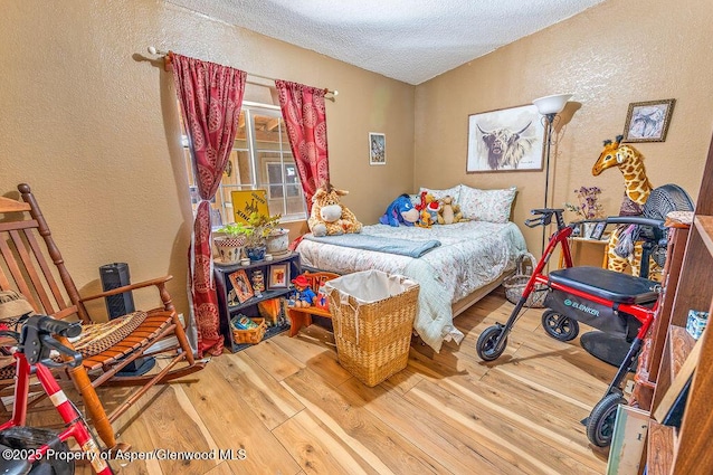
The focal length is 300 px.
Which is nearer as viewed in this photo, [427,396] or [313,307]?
[427,396]

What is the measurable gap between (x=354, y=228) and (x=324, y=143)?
0.83 metres

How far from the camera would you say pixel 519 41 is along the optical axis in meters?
2.87

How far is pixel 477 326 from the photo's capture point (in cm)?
230

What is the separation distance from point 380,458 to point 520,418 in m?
0.70

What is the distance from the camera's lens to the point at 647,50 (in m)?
2.28

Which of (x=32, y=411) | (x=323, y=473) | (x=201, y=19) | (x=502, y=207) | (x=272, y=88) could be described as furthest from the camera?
(x=502, y=207)

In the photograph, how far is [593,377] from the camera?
5.54ft

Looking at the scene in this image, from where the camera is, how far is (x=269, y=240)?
86.1 inches

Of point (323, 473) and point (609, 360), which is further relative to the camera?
point (609, 360)

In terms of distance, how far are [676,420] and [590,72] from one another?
294 cm

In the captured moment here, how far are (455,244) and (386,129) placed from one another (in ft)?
6.08

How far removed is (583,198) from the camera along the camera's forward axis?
270cm

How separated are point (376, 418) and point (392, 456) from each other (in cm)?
20

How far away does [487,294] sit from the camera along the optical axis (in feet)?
9.47

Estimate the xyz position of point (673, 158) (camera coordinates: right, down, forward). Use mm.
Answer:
(2390, -599, 2274)

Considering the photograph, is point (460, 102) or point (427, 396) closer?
point (427, 396)

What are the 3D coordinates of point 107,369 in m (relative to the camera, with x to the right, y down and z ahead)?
(-1.23, 0.65, 1.49)

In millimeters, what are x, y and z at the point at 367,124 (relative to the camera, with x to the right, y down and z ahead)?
(117, -1225, 3273)

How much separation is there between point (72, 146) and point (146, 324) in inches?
42.9

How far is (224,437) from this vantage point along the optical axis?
1.35 m

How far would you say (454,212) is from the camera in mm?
3199

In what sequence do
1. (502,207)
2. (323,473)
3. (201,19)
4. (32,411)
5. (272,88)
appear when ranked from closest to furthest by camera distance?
(323,473) < (32,411) < (201,19) < (272,88) < (502,207)
